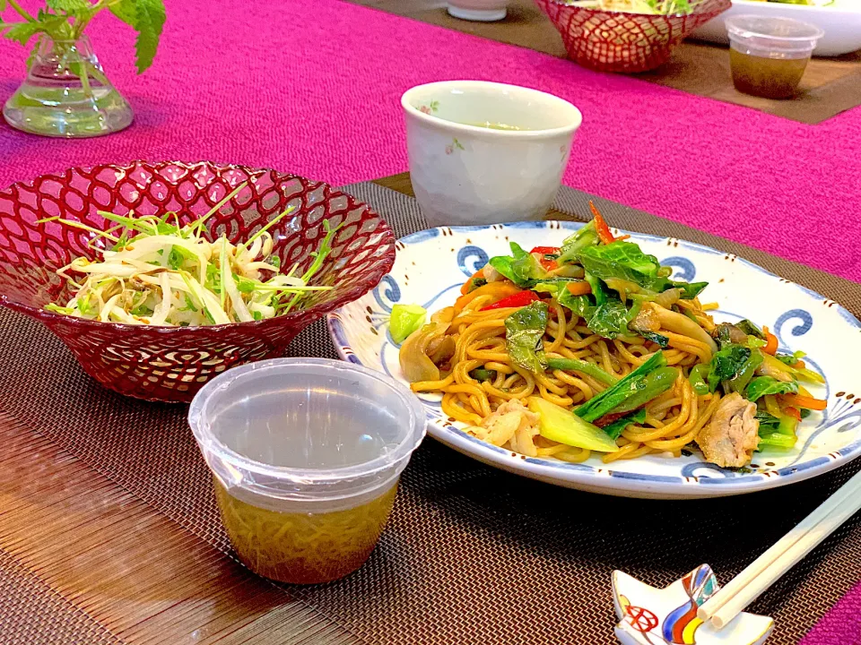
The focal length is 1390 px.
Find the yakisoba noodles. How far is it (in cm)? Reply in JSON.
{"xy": [604, 358], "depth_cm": 55.8}
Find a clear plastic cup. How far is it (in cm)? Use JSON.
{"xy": [305, 460], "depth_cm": 46.7}
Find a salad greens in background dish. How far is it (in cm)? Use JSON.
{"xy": [182, 272], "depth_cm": 52.3}
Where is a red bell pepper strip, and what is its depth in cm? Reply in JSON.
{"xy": [515, 300], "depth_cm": 57.6}
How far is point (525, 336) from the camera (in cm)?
55.5
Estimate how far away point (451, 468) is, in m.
0.520
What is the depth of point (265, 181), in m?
0.589
